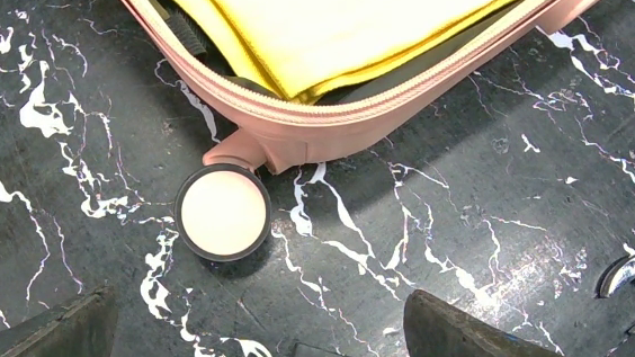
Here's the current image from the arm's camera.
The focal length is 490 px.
true width of the round wheel - 0.05 metres
the round wheel-the salmon-pink hard-shell suitcase closer to camera - the salmon-pink hard-shell suitcase
